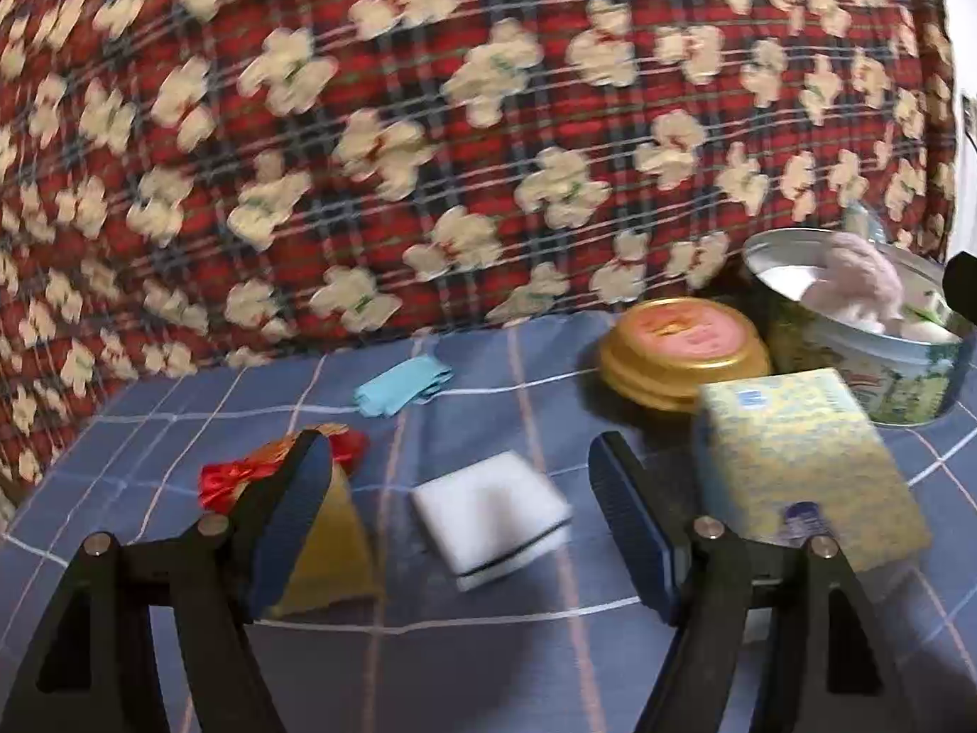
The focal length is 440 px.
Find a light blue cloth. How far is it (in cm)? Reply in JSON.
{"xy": [419, 376], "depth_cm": 32.9}
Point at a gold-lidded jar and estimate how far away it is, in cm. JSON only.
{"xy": [668, 347], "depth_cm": 24.5}
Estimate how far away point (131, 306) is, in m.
0.377
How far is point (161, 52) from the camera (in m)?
0.251
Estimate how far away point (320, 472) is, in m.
0.105
